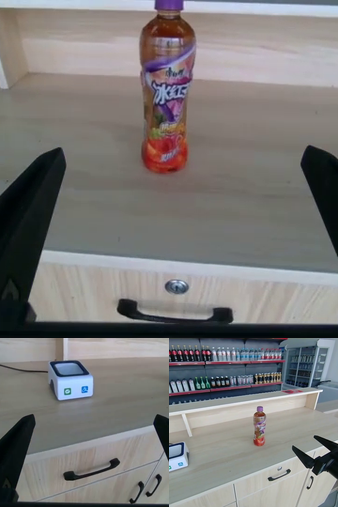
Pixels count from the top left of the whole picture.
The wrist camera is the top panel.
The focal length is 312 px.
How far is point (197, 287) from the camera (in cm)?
30.9
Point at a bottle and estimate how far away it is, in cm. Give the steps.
Location: (166, 84)
Edges: (142, 86), (189, 86)
Apparent span = 189 - 142 = 47 px
True span: about 5.2 cm
Depth = focal length * true span / apparent span = 312 * 5.2 / 47 = 34.5 cm
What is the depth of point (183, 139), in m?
0.396
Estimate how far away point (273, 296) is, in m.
0.305
